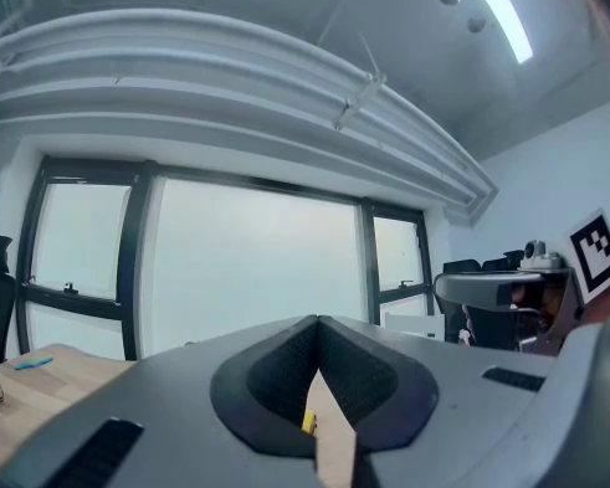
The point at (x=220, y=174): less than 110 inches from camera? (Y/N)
Y.
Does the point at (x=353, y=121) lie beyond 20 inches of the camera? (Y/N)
Y.
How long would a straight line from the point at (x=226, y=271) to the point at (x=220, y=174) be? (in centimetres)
63.5
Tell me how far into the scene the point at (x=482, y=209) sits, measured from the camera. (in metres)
1.956
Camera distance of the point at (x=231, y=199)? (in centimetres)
120.3
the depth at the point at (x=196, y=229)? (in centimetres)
108.7
